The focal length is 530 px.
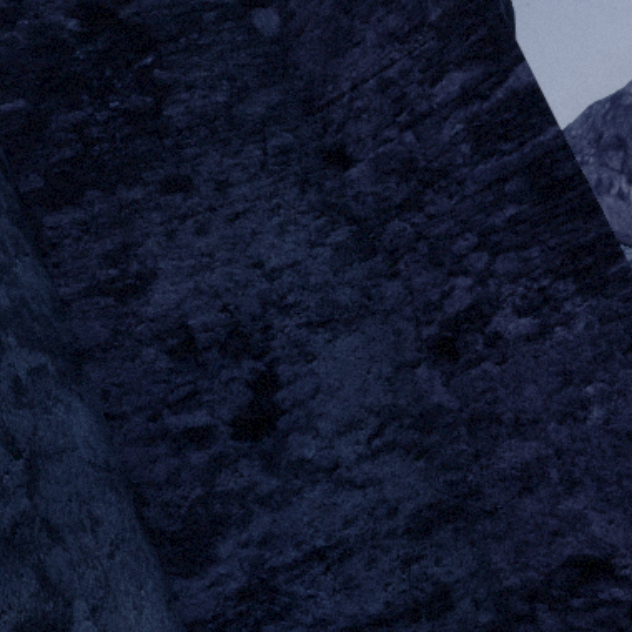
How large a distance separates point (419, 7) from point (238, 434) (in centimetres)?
296

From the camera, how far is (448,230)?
3.44 meters

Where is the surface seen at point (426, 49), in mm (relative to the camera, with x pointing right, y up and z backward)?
(724, 1723, -3382)

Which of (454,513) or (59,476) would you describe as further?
(454,513)

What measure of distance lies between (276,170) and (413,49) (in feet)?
3.94

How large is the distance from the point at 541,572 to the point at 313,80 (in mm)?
3654

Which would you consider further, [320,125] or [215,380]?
[320,125]

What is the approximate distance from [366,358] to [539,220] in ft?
4.65

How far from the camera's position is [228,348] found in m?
3.51

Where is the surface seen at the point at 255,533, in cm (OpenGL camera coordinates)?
(-36, -134, -334)

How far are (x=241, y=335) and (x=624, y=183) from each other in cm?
499

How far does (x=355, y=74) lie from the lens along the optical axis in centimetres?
362

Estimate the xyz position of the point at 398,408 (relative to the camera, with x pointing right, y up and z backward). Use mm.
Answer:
(568, -624, -3560)

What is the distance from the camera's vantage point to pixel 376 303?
144 inches

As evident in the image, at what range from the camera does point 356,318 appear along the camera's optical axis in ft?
11.9

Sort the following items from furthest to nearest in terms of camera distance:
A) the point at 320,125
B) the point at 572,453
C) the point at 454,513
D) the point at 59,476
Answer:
the point at 320,125 → the point at 454,513 → the point at 572,453 → the point at 59,476

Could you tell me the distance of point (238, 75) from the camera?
382 cm

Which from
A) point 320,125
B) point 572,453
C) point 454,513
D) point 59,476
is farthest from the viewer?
point 320,125

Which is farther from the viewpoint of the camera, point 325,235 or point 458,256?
point 325,235

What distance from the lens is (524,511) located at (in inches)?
130

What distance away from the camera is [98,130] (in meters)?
3.65

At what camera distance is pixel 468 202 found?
3.36 meters

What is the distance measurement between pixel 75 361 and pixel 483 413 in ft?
8.20
